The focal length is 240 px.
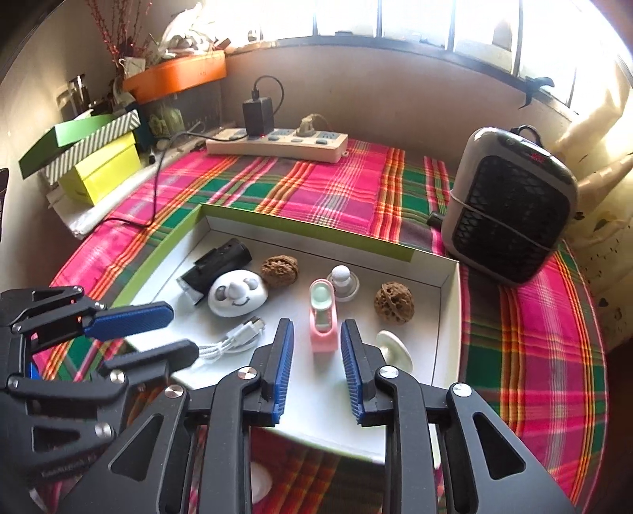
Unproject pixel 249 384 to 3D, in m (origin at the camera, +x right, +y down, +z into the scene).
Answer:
(-0.021, 0.039, 0.071)

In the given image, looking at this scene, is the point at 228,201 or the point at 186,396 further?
the point at 228,201

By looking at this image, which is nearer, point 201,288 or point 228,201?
point 201,288

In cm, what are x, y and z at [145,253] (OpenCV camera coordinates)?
(-19.1, -1.4, 22.8)

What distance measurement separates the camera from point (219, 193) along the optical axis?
29.7cm

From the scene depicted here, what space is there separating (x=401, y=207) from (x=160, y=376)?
0.282 metres

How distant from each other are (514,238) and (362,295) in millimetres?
144

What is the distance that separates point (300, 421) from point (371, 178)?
0.993ft

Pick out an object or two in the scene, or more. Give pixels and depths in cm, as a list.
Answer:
- clip [323,316]: 15.7 cm

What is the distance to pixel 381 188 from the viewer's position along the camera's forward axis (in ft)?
0.992

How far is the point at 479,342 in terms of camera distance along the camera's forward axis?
0.158 metres

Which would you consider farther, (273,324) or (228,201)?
(228,201)

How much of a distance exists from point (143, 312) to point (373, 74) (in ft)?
1.700

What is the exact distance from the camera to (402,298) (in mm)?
156

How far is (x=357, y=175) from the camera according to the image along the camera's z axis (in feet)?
1.060

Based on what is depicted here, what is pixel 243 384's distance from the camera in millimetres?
70

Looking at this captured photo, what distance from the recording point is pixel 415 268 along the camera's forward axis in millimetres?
185

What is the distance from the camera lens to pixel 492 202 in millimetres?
154
